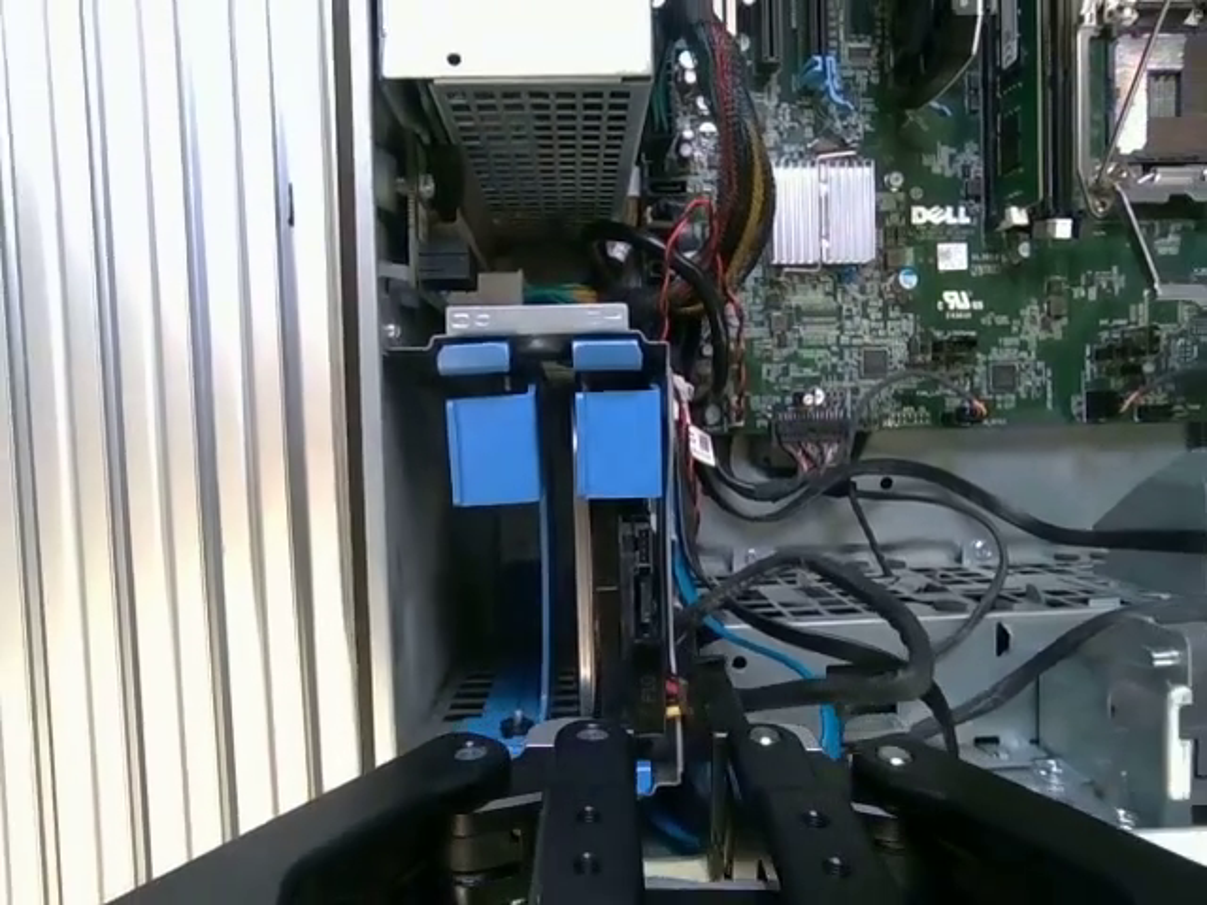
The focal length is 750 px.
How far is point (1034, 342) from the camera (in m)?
0.330
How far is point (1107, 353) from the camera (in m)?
0.328
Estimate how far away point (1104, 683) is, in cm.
21.7
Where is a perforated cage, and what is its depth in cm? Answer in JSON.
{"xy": [551, 149], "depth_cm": 21.3}
